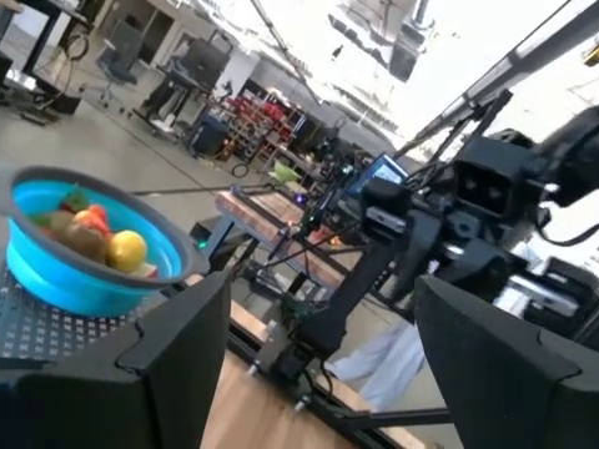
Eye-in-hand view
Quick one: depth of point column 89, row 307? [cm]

37.4 centimetres

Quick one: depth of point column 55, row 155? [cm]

329.3 centimetres

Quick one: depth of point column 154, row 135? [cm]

546.8 centimetres

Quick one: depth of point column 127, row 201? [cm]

50.2 centimetres

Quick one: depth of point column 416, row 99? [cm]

496.0 centimetres

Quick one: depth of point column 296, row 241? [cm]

186.8 centimetres

